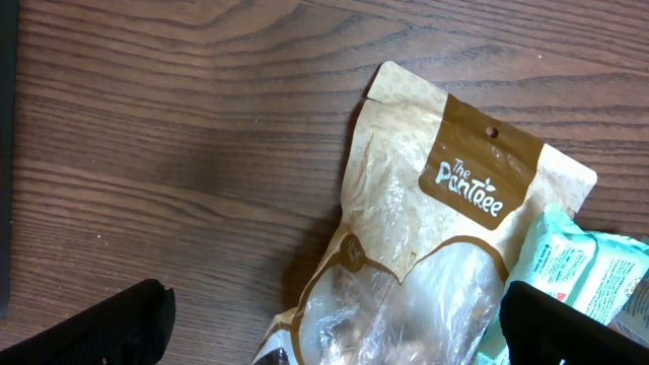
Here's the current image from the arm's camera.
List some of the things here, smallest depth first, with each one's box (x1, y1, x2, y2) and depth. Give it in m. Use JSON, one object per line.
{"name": "brown and white snack bag", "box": [254, 62, 596, 364], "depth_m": 0.181}
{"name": "teal plastic packet", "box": [473, 204, 649, 365], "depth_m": 0.182}

